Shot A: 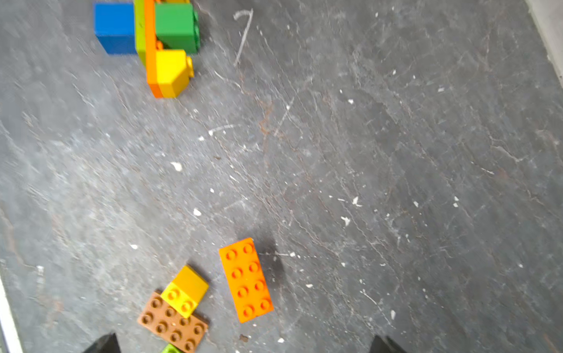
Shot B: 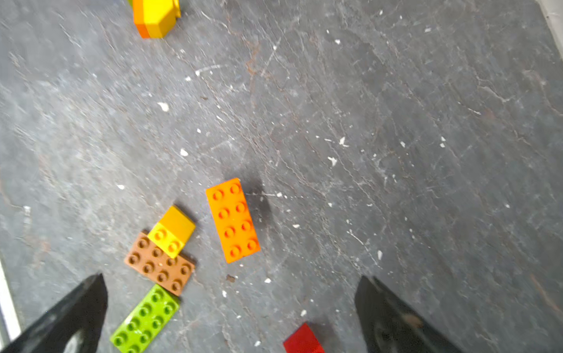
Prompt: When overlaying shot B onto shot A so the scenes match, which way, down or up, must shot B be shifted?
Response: down

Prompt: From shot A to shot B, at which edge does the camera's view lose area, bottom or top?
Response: top

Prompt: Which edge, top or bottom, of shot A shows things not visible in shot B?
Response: top

